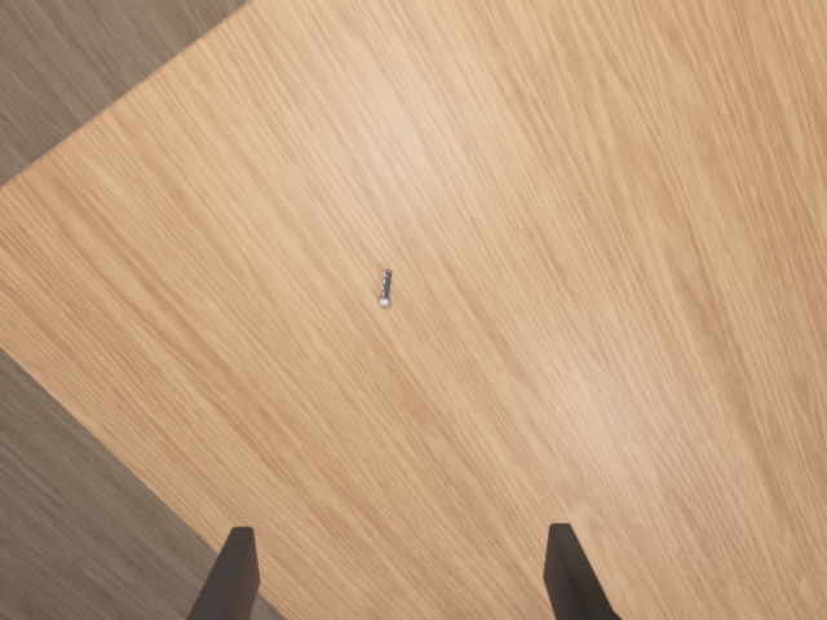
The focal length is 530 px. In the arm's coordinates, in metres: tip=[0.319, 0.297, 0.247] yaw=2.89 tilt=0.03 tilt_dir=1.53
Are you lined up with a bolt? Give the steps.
Bolt: pixel (385, 288)
Spot straight below the gripper: (399, 281)
Error right in the picture: about -0.009 m
Error up in the picture: about -0.002 m
Picture right, in the arm's axes = (cos(yaw), sin(yaw)) = (cos(2.89), sin(2.89)) = (-0.969, 0.249)
Picture up, in the arm's axes = (-sin(yaw), cos(yaw)) = (-0.249, -0.969)
Move = error right * picture right + error up * picture up = -0.009 * (-0.969, 0.249) + (-0.002) * (-0.249, -0.969) = (0.009, 0.000) m
New position = tip + move = (0.319, 0.297) + (0.009, 0.000) = (0.328, 0.297) m
Distance to move = sqrt(0.009^2 + 0.000^2) = 0.009 m
Lined up (within 0.02 m)? 0.009 < 0.02, so yes
